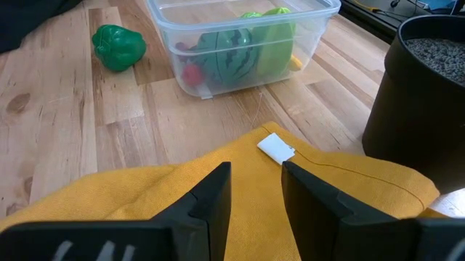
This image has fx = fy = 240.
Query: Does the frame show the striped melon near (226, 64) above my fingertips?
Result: yes
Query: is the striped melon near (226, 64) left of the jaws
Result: yes
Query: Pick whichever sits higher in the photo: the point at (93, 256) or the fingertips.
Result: the fingertips
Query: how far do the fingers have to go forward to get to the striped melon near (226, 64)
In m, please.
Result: ~0.136 m
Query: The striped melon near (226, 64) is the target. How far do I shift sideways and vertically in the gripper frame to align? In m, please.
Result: left 0.020 m, up 0.037 m
